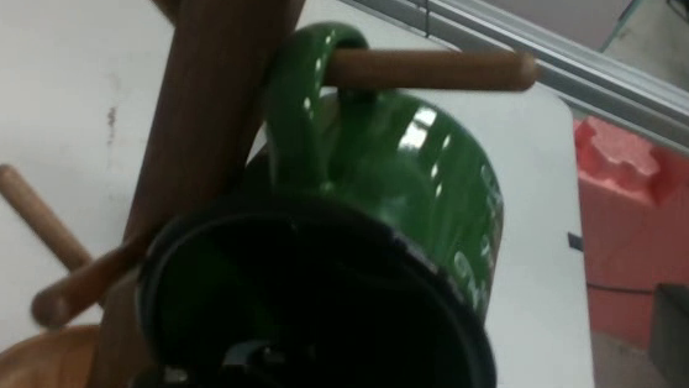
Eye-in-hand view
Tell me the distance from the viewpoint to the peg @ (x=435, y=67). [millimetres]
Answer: about 166mm
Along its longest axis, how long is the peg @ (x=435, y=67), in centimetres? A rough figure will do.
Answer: about 5cm
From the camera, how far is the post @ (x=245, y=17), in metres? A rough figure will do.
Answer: about 0.17m
